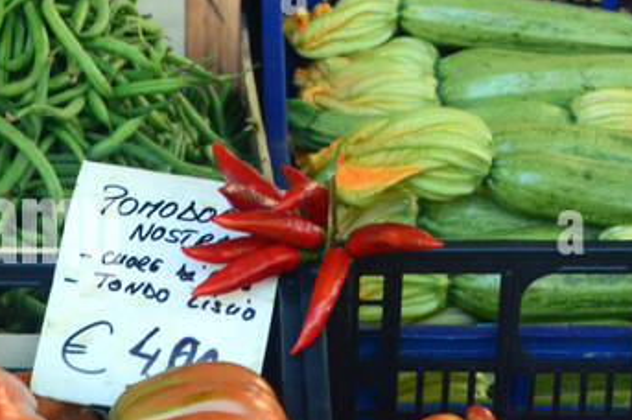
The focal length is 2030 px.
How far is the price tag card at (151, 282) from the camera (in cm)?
218.0
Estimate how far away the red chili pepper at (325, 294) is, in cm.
209.8
